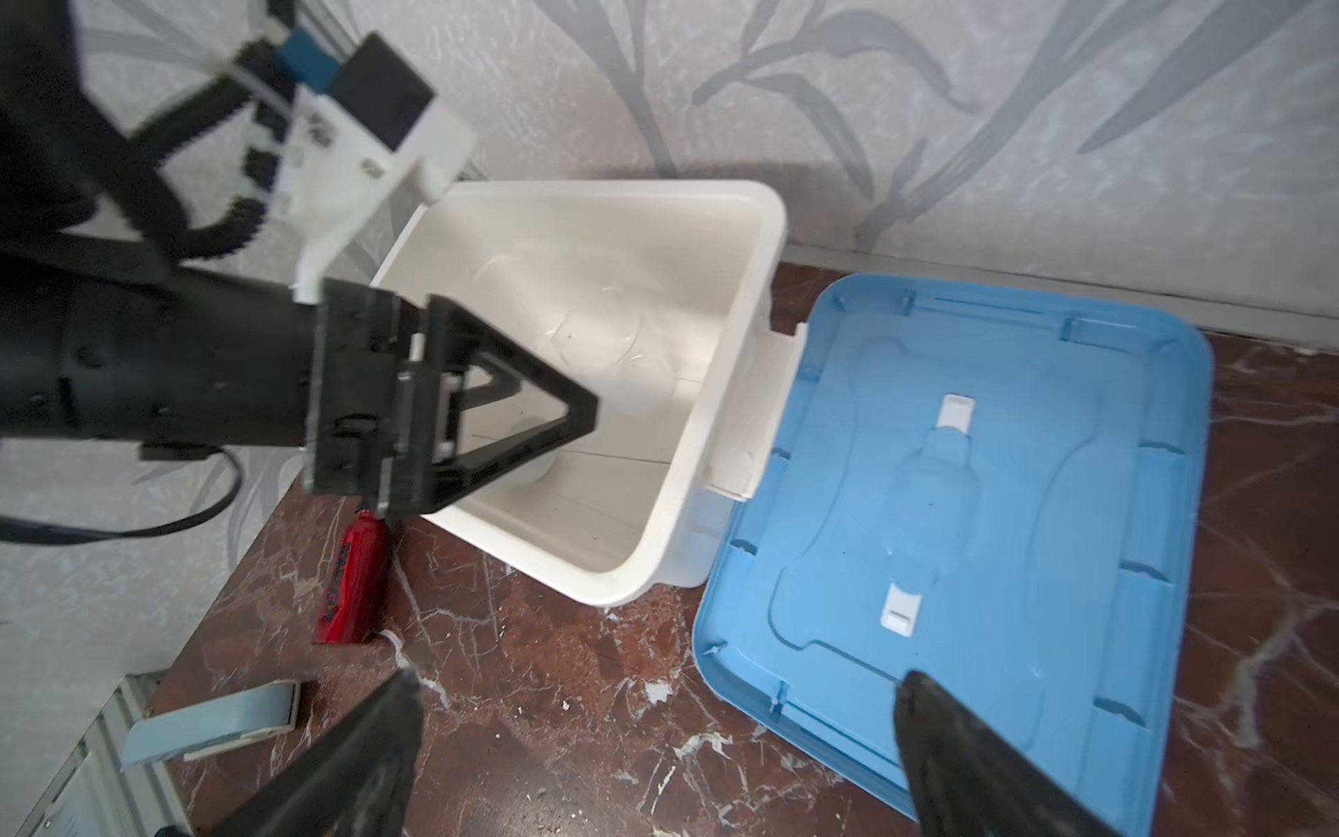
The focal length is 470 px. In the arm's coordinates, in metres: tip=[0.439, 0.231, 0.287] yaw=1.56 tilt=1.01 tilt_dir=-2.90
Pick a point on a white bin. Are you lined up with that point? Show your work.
White bin: pixel (621, 274)
Going straight down, the gripper lands at: (794, 690)
Error right in the picture ≈ -0.083 m
Error up in the picture ≈ 0.274 m
Picture right, in the arm's axes = (cos(yaw), sin(yaw)) = (cos(1.56), sin(1.56)) = (0.011, 1.000)
Picture up, in the arm's axes = (-sin(yaw), cos(yaw)) = (-1.000, 0.011)
Move = error right × picture right + error up × picture up = -0.083 × (0.011, 1.000) + 0.274 × (-1.000, 0.011) = (-0.275, -0.080) m
New position = tip + move = (0.439, 0.231) + (-0.275, -0.080) = (0.164, 0.151) m
Distance to move = √((-0.275)² + (-0.080)²) = 0.286 m
Lined up (within 0.02 m)? 0.286 ≥ 0.02, so no
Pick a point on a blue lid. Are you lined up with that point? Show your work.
Blue lid: pixel (983, 556)
Going straight down, the gripper lands at: (794, 690)
Error right in the picture ≈ 0.130 m
Error up in the picture ≈ 0.071 m
Picture right, in the arm's axes = (cos(yaw), sin(yaw)) = (cos(1.56), sin(1.56)) = (0.011, 1.000)
Picture up, in the arm's axes = (-sin(yaw), cos(yaw)) = (-1.000, 0.011)
Move = error right × picture right + error up × picture up = 0.130 × (0.011, 1.000) + 0.071 × (-1.000, 0.011) = (-0.070, 0.131) m
New position = tip + move = (0.439, 0.231) + (-0.070, 0.131) = (0.369, 0.362) m
Distance to move = √((-0.070)² + 0.131²) = 0.149 m
Lined up (within 0.02 m)? 0.149 ≥ 0.02, so no
